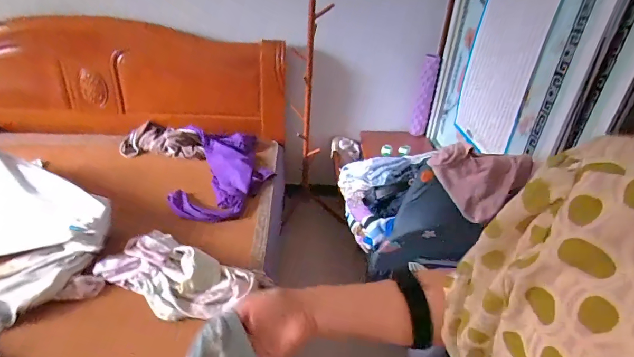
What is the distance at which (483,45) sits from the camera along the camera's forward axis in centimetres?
157.2

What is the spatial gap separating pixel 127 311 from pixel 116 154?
1.26 metres

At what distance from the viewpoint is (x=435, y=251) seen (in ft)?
4.21

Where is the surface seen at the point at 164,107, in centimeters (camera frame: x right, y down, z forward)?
(-87.6, -40.7, 203.2)

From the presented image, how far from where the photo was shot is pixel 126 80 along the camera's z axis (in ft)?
6.26

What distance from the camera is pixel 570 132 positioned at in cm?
108.0

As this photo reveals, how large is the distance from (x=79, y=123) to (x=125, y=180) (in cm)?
41.2

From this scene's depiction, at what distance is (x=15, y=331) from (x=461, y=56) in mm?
2035

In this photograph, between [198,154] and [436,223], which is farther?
[198,154]

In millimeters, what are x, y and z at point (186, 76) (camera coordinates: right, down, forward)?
(-703, -547, 1910)

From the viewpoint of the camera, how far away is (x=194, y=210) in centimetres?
140.5

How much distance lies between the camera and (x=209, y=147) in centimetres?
174.9

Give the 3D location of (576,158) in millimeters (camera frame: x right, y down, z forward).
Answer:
(164, -12, 228)

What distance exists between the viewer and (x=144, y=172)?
211.4 centimetres

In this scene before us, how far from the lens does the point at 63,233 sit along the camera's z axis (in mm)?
1167

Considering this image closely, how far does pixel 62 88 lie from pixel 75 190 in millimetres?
1000

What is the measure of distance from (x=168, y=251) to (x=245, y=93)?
1.08 metres

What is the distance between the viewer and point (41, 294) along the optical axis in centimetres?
101.0

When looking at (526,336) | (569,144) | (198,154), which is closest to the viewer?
(526,336)

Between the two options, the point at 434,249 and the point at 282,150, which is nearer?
the point at 434,249

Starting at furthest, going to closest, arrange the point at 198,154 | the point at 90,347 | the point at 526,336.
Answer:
1. the point at 198,154
2. the point at 90,347
3. the point at 526,336

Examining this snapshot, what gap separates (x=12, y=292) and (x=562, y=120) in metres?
1.69

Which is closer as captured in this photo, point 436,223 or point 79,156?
point 436,223
